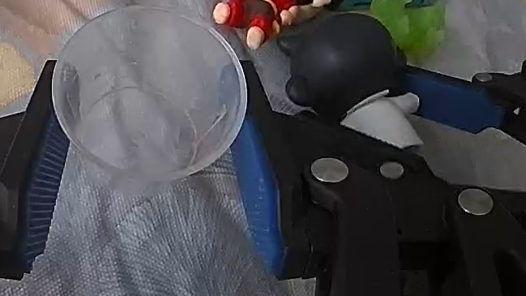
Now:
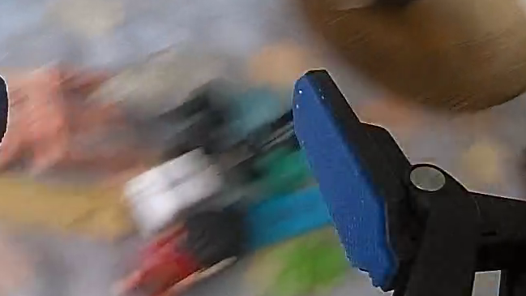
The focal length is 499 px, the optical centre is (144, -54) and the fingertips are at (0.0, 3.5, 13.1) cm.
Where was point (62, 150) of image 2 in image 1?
out of view
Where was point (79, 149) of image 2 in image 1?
out of view
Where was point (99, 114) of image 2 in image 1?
out of view
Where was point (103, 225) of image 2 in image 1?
out of view
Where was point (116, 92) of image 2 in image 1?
out of view
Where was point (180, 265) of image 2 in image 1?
[278, 1]
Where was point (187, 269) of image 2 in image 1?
[287, 4]
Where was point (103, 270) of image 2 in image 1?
[192, 1]
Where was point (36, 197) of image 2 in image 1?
out of view
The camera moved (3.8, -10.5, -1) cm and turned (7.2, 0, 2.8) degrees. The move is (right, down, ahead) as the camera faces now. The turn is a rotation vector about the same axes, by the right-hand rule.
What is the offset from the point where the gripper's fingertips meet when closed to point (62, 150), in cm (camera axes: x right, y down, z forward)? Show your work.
In image 1: out of view, so can't triangulate
Estimated depth ≈ 22.4 cm
Right of the camera ≈ -4.0 cm
Down from the camera ≈ 9.8 cm
Offset = (right, down, depth) - fingertips = (-4.0, 9.8, 22.4) - (0.0, 3.5, 13.1) = (-4.0, 6.3, 9.3) cm
Is that point where the fingertips would close? no
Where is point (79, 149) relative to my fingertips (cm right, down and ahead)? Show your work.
In image 1: out of view, so can't triangulate
Estimated depth ≈ 22.9 cm
Right of the camera ≈ -3.2 cm
Down from the camera ≈ 9.9 cm
Offset = (right, down, depth) - fingertips = (-3.2, 9.9, 22.9) - (0.0, 3.5, 13.1) = (-3.2, 6.4, 9.8) cm
Is that point where the fingertips would close? no
